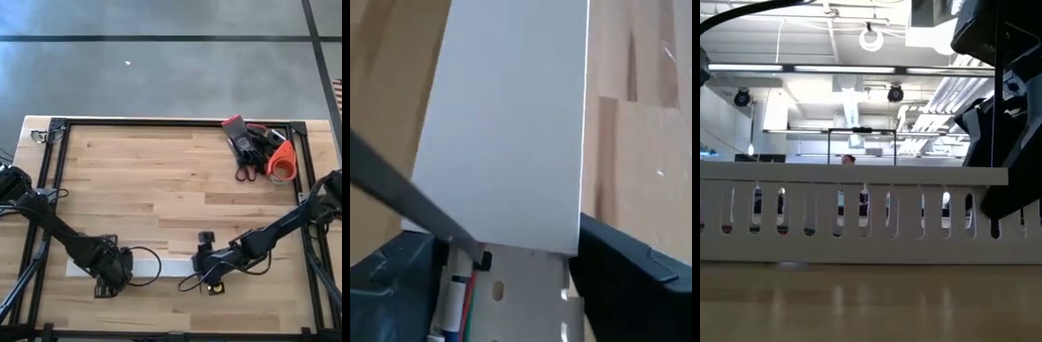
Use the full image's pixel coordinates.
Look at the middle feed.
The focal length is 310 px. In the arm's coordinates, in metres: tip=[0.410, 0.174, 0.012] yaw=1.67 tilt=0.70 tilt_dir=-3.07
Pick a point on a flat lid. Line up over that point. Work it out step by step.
Flat lid: pixel (506, 123)
Where the gripper would land: (507, 224)
Gap right in the image ≈ -0.002 m
Gap up in the image ≈ 0.028 m
Image right, in the arm's axes = (cos(yaw), sin(yaw)) = (cos(1.67), sin(1.67)) = (-0.099, 0.995)
Image up, in the arm's axes = (-sin(yaw), cos(yaw)) = (-0.995, -0.099)
Move = gap right × image right + gap up × image up = -0.002 × (-0.099, 0.995) + 0.028 × (-0.995, -0.099) = (-0.028, -0.005) m
Target = tip + move = (0.410, 0.174) + (-0.028, -0.005) = (0.382, 0.169) m
Length of the move = √((-0.028)² + (-0.005)²) = 0.028 m
Lined up before the move (within 0.02 m)? 0.028 ≥ 0.02, so no
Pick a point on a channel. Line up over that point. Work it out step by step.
Channel: pixel (560, 294)
Where the gripper would land: (507, 224)
Gap right in the image ≈ 0.014 m
Gap up in the image ≈ -0.022 m
Image right, in the arm's axes = (cos(yaw), sin(yaw)) = (cos(1.67), sin(1.67)) = (-0.099, 0.995)
Image up, in the arm's axes = (-sin(yaw), cos(yaw)) = (-0.995, -0.099)
Move = gap right × image right + gap up × image up = 0.014 × (-0.099, 0.995) + (-0.022) × (-0.995, -0.099) = (0.021, 0.016) m
Target = tip + move = (0.410, 0.174) + (0.021, 0.016) = (0.431, 0.190) m
Length of the move = √(0.021² + 0.016²) = 0.026 m
Lined up before the move (within 0.02 m)? 0.026 ≥ 0.02, so no
